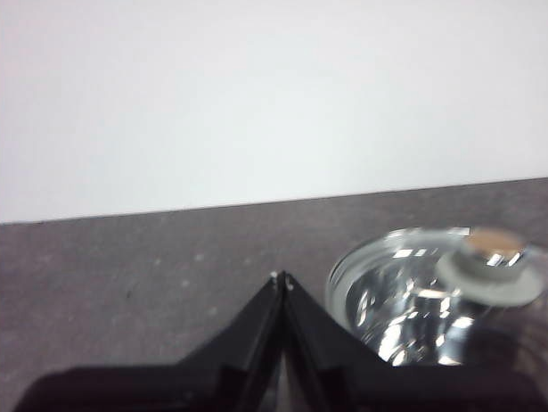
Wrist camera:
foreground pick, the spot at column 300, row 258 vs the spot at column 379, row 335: The spot at column 379, row 335
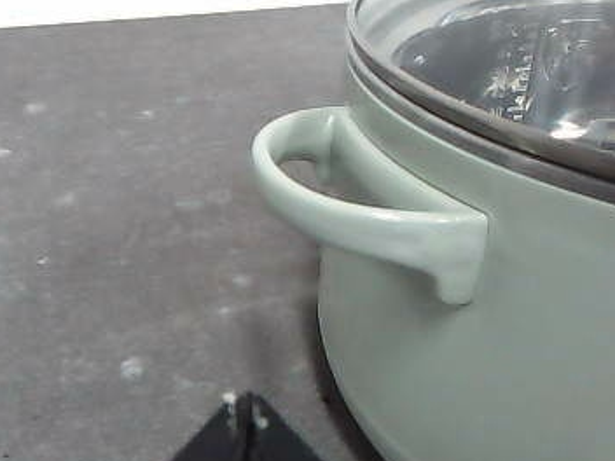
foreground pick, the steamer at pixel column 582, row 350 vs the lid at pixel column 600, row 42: The steamer
